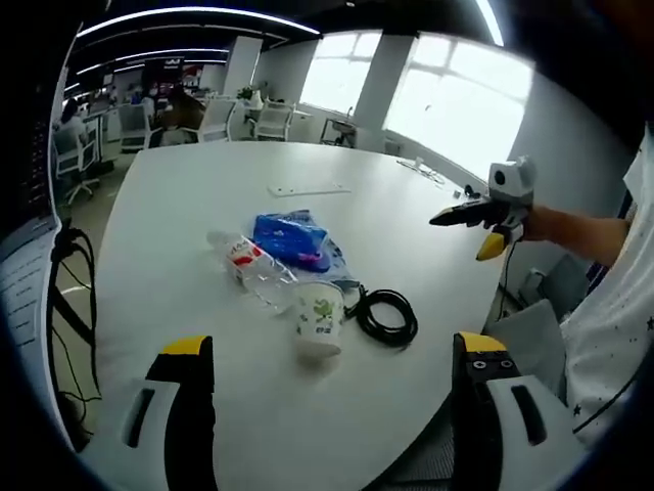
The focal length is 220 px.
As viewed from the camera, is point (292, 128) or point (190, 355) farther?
point (292, 128)

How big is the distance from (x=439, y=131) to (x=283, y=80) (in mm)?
3989

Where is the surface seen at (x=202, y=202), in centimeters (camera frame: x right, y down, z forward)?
(-30.7, -9.7, 43.5)

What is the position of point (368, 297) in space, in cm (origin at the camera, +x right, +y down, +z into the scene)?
(5.8, 8.9, 34.5)

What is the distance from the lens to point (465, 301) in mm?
417

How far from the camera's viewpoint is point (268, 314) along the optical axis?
276mm

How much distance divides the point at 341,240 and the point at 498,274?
0.58 m

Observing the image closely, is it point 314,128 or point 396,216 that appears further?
point 314,128

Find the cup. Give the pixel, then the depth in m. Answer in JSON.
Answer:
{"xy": [320, 317], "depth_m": 0.233}

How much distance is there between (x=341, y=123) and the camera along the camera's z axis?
2854 millimetres

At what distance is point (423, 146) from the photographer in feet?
7.79

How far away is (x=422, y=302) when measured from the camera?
38.0 cm

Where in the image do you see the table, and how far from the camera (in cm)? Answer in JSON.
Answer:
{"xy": [184, 194], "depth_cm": 43.6}

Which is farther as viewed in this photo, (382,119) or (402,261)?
(382,119)

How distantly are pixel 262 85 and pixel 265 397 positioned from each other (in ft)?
21.51

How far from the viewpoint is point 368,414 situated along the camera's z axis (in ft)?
0.64

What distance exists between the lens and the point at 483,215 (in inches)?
11.76

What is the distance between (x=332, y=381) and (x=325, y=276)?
0.17 m

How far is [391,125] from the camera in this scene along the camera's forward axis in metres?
2.66
